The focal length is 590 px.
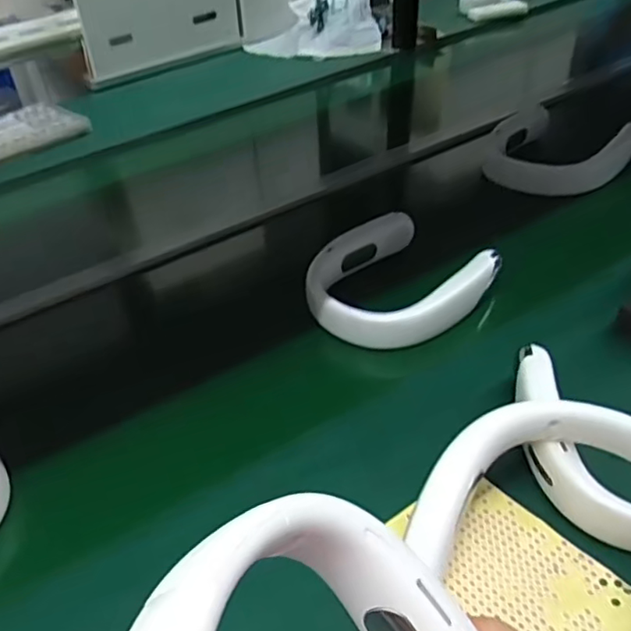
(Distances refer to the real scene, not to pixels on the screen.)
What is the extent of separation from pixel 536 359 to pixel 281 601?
0.305 metres

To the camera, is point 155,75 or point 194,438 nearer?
point 194,438

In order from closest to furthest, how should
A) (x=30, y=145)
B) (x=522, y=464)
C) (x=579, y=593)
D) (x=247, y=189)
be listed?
1. (x=579, y=593)
2. (x=522, y=464)
3. (x=30, y=145)
4. (x=247, y=189)

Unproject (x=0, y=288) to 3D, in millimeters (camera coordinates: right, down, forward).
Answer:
(-1001, -78, 1808)

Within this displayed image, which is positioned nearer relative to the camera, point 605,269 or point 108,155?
point 605,269

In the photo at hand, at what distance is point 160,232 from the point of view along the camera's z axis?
6.063 feet

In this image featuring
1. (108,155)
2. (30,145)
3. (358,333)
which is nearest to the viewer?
(358,333)

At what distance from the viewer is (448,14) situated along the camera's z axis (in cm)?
180.2

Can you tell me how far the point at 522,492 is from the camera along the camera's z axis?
1.612ft

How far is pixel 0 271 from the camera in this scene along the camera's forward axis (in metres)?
1.799

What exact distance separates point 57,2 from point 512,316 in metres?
2.073

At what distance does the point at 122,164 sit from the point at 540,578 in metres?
1.593

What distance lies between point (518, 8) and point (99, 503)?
1.618 meters

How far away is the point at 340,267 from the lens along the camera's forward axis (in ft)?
2.453

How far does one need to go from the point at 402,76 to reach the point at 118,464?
1.284m

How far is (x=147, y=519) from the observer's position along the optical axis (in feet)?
1.717

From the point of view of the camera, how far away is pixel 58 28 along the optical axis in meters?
1.558

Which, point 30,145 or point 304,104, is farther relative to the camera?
point 304,104

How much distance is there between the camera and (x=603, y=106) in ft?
3.891

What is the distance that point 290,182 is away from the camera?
1.936 metres

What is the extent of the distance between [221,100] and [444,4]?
66.8 cm

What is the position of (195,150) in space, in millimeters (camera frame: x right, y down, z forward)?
(-356, -459, 1767)

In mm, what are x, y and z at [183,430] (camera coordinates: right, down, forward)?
(-132, 116, 566)
